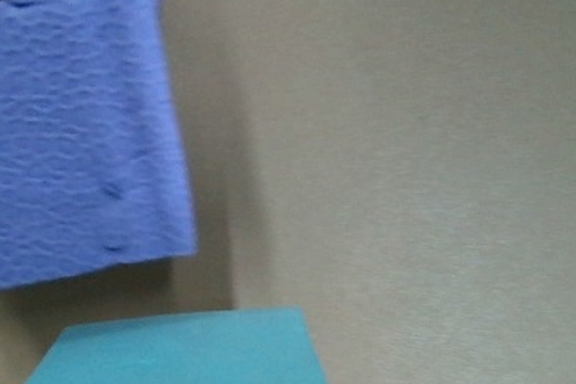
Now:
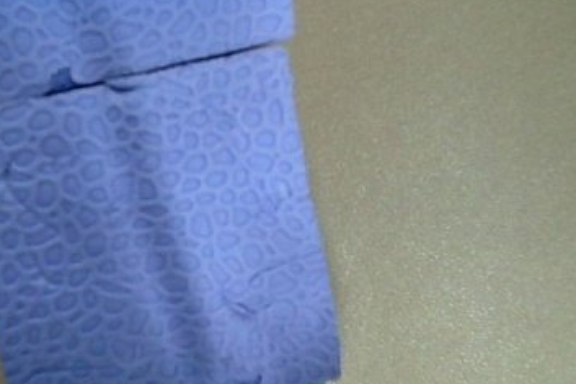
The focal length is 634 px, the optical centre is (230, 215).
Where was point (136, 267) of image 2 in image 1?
[26, 148]
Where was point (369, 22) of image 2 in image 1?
out of view
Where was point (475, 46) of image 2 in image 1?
[361, 9]
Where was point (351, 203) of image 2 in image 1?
[248, 138]
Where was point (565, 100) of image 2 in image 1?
[437, 62]
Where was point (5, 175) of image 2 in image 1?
out of view
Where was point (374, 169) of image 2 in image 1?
[269, 109]
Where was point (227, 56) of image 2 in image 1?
out of view
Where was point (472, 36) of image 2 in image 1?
[359, 0]
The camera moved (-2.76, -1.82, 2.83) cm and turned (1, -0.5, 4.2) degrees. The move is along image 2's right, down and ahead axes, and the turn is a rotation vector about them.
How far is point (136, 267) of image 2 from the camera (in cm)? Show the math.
Same point in image 1: (26, 148)
Lens distortion: small
Corrected for the turn = (26, 148) rotated by (-1, 0.5, -4.2) degrees = (28, 174)
Parallax in x = 28 − 136 = -108 px
Pixels from centre = 28 − 230 = -202 px
Depth = (focal length × move right − pixels from centre × move ahead) / parallax = (634 × (-2.76) − (-202) × 2.83) / (-108) = (-1749.84 − (-571.66)) / (-108) = -1178.18 / (-108) = 10.9 cm
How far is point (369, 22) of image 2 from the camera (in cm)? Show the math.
Same point in image 1: out of view, so can't triangulate
Depth by eye ≈ 16.5 cm
